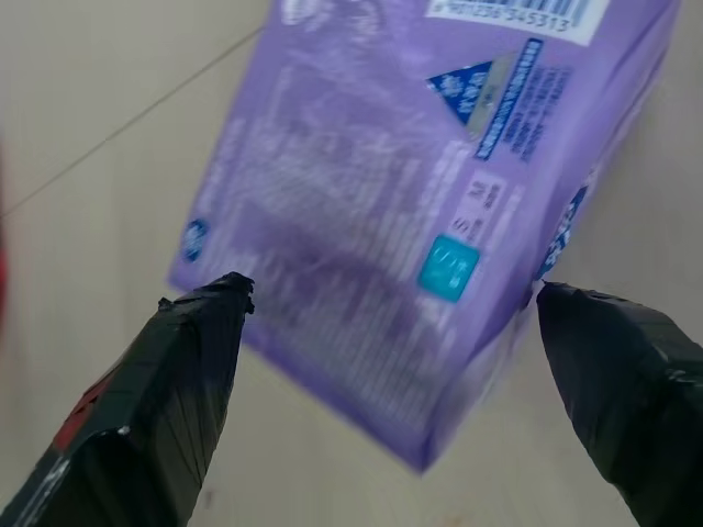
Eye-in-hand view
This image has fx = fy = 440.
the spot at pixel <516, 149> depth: 8.1 cm
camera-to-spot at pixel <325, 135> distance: 10.1 cm
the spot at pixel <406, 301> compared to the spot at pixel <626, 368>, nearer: The spot at pixel <626, 368>
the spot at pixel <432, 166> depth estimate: 8.8 cm
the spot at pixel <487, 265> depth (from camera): 8.4 cm
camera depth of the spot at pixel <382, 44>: 9.6 cm
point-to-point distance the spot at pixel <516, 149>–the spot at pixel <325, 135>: 4.3 cm
